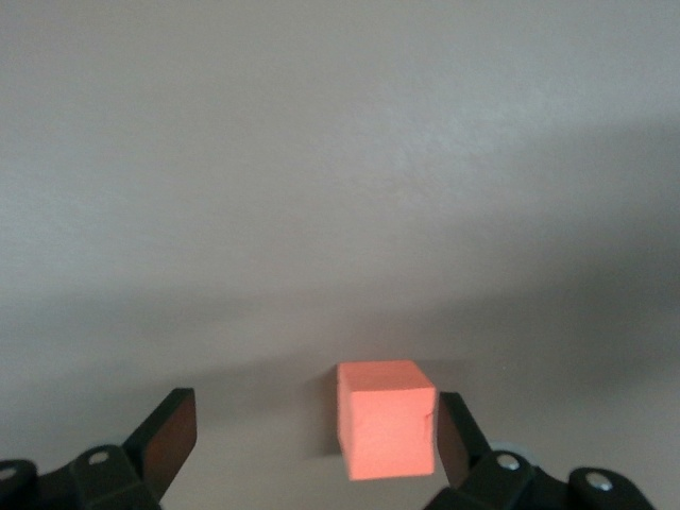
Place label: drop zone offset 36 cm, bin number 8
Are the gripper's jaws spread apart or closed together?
The gripper's jaws are spread apart.
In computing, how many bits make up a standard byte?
Eight
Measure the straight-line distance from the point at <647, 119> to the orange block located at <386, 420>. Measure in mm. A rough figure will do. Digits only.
323
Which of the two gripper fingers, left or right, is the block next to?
The block is next to the right gripper finger.
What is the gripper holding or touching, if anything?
Perhaps the block, with its right finger
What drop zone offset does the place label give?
36 cm
